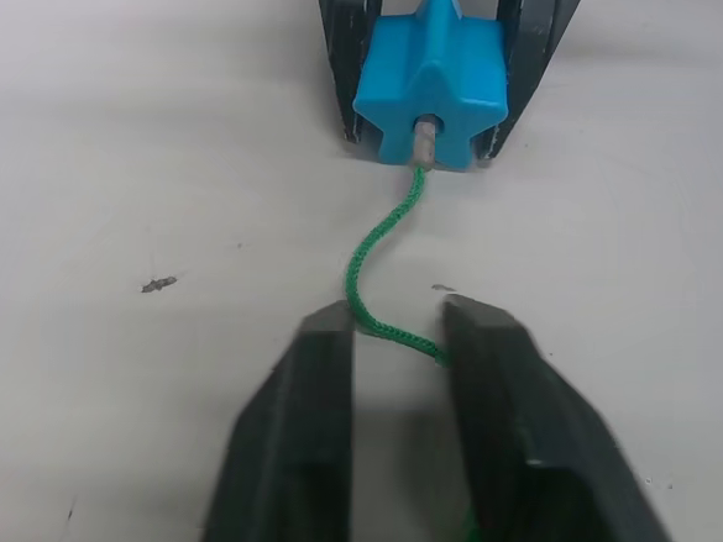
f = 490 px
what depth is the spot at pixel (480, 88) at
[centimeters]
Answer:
About 10.0 centimetres
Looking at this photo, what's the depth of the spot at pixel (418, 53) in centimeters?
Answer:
About 9.8 centimetres
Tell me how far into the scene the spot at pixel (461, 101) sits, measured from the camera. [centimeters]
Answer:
About 9.8 centimetres
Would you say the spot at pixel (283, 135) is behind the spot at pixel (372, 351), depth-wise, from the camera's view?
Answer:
Yes
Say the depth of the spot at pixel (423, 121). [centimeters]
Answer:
About 10.3 centimetres
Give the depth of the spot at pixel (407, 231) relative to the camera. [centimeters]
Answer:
About 11.0 centimetres
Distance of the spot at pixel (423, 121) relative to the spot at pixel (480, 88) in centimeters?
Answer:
About 1.3 centimetres
